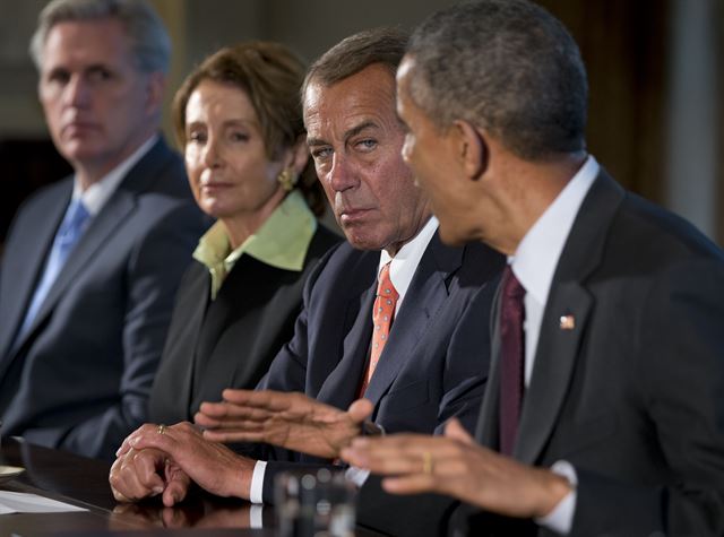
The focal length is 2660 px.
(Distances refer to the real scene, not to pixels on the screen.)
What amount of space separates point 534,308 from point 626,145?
721 centimetres

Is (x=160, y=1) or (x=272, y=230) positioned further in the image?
(x=160, y=1)

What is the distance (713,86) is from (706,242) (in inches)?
282

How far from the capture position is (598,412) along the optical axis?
3701 mm

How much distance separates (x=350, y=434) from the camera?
13.3ft

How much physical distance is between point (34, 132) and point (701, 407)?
39.3ft

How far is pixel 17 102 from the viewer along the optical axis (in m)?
15.5

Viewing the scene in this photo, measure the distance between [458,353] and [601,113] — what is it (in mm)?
6365

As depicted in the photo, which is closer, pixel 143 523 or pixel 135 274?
pixel 143 523

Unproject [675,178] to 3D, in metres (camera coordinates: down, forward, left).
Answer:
(-0.38, 11.13, -1.31)

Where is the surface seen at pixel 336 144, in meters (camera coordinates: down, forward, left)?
(-0.25, 5.39, 0.05)

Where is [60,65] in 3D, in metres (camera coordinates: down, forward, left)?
(-0.69, 9.09, 1.03)

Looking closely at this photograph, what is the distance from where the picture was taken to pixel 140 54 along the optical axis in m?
9.12

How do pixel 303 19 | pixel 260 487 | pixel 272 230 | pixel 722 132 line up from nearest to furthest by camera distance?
pixel 260 487 < pixel 272 230 < pixel 722 132 < pixel 303 19

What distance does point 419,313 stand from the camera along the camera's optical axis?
200 inches

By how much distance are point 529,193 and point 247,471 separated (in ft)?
3.56

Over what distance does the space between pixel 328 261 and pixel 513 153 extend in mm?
2202

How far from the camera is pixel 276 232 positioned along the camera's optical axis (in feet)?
22.4

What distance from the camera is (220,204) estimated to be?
6973 mm

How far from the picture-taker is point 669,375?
355 centimetres

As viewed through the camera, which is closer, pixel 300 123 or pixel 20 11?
pixel 300 123

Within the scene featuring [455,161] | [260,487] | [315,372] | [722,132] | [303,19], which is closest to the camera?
[455,161]

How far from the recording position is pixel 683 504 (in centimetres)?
347
